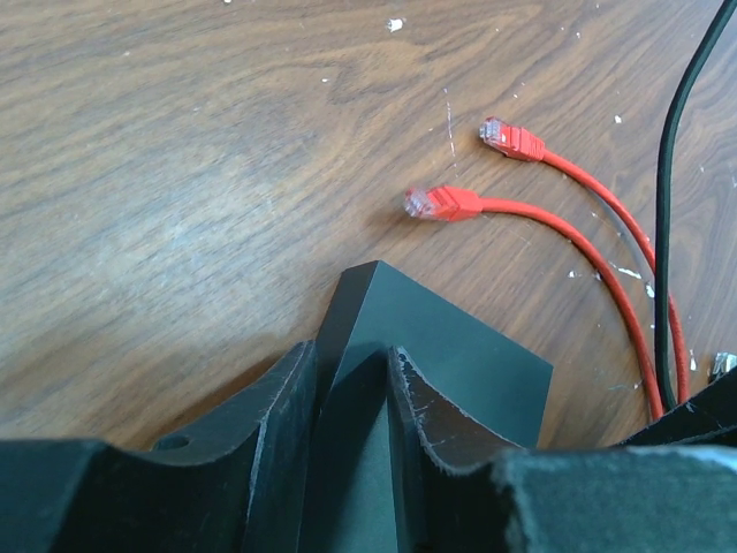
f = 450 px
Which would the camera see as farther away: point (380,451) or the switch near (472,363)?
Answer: the switch near (472,363)
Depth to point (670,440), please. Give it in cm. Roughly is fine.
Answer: approximately 18 centimetres
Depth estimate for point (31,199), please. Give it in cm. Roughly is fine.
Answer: approximately 13 centimetres
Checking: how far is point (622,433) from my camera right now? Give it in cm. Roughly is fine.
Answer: approximately 26 centimetres
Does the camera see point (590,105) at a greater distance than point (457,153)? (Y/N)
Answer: Y
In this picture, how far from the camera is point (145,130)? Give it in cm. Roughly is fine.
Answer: approximately 14 centimetres
